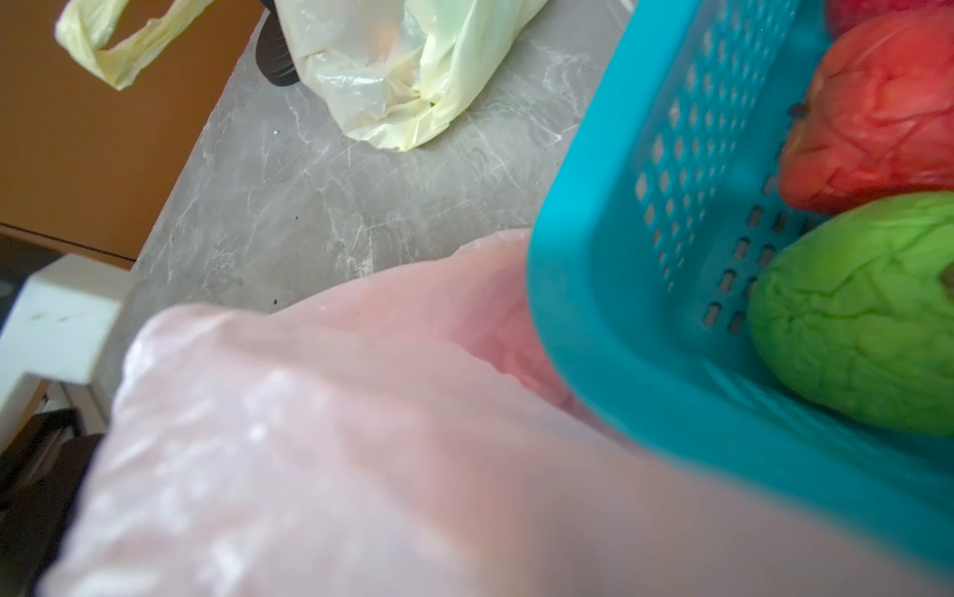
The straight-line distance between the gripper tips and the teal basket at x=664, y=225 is 104 mm.
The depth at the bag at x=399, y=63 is 208 mm.
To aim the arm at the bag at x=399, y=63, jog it 45 mm left and 114 mm up.
